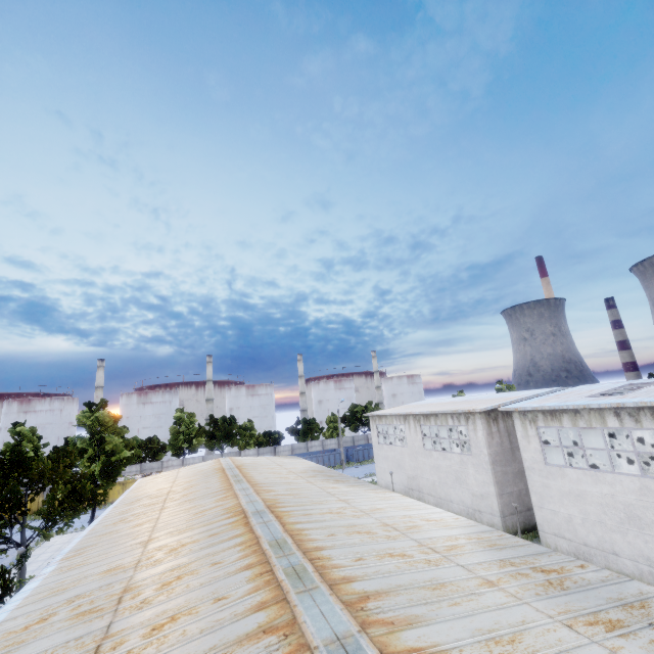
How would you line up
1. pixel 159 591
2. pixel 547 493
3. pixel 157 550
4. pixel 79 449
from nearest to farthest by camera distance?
pixel 159 591
pixel 157 550
pixel 547 493
pixel 79 449

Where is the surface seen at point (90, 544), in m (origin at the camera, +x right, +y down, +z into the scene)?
(-8.62, 7.91, 11.91)

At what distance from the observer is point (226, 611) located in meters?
6.05

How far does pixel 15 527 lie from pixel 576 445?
5225cm

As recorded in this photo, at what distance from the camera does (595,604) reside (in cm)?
586

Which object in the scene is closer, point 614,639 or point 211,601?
point 614,639

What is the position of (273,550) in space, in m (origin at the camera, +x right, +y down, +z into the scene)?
(-1.35, 5.61, 8.22)

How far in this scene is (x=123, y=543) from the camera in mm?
11242

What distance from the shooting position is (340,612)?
5.46 metres

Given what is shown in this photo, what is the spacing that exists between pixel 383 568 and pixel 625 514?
1478cm

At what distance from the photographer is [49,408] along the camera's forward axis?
2803 inches

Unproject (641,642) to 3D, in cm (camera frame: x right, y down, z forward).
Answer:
(465, 467, 484)

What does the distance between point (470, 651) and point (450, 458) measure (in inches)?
891

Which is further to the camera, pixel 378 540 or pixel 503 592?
pixel 378 540

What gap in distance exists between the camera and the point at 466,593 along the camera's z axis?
20.2 feet

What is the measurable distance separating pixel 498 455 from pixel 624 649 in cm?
1940

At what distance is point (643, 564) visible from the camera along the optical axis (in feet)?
46.6

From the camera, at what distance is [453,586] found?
6438 millimetres

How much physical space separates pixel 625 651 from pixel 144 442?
62587 millimetres

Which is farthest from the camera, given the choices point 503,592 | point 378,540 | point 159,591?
point 378,540

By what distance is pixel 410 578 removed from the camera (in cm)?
670

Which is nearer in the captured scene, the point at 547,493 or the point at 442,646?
the point at 442,646

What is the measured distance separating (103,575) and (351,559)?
684cm
